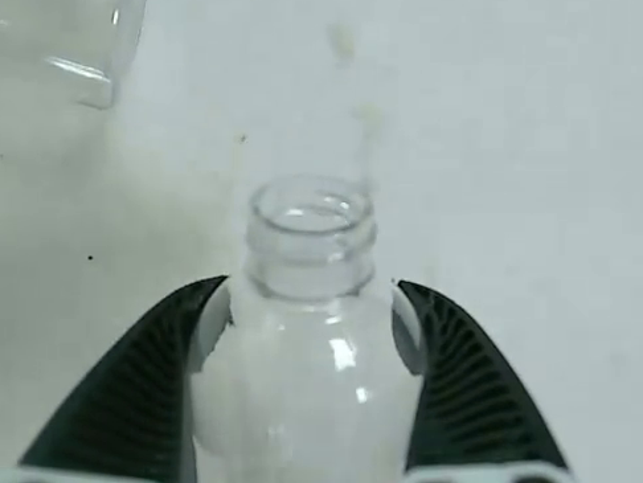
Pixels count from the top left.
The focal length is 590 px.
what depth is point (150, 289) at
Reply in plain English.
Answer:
172 millimetres or so.
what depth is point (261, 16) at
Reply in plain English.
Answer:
176 millimetres or so.
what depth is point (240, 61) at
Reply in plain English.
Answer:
175 millimetres or so.
